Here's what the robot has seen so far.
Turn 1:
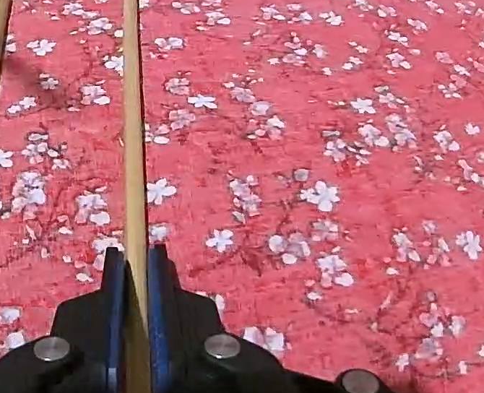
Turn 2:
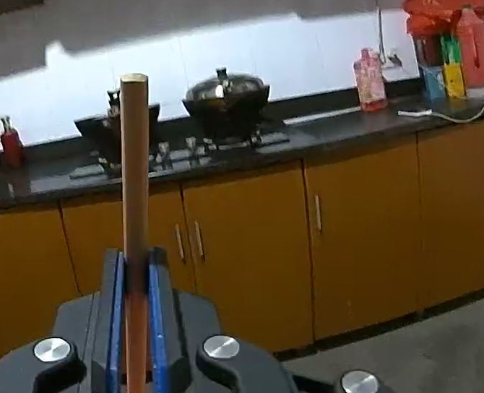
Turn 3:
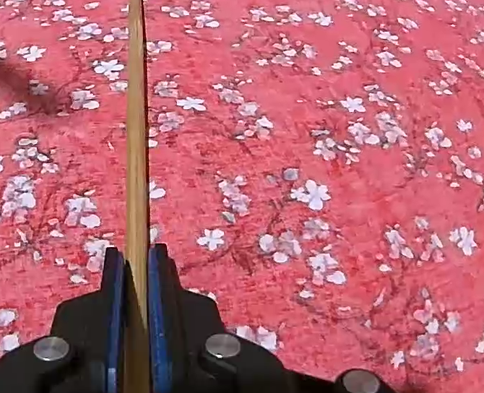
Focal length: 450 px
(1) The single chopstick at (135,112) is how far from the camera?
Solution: approx. 15.8cm
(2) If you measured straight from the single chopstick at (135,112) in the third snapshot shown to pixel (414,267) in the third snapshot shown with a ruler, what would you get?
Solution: approx. 11.3cm
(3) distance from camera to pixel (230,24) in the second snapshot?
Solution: approx. 176.0cm
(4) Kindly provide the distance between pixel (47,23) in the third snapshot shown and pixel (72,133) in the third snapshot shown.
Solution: approx. 7.6cm
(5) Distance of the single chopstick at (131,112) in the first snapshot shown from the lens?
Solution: approx. 15.8cm
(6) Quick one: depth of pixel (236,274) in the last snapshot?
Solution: approx. 13.3cm
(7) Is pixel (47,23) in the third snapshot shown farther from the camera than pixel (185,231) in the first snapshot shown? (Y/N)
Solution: Y
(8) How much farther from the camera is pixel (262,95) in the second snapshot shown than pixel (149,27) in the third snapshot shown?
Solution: 131.3cm
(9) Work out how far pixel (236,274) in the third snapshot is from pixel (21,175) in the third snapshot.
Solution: approx. 8.0cm
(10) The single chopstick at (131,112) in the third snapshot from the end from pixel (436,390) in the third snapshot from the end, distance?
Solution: approx. 14.3cm
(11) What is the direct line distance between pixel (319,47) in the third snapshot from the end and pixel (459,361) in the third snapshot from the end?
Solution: approx. 14.6cm
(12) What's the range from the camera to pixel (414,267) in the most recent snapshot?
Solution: approx. 14.2cm
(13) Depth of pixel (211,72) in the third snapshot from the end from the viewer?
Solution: approx. 17.8cm
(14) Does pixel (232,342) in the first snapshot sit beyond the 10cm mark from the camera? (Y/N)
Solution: N
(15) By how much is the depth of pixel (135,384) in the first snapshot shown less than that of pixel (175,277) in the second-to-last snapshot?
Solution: 126.6cm
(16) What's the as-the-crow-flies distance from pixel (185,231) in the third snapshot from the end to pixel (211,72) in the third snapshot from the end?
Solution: approx. 7.4cm
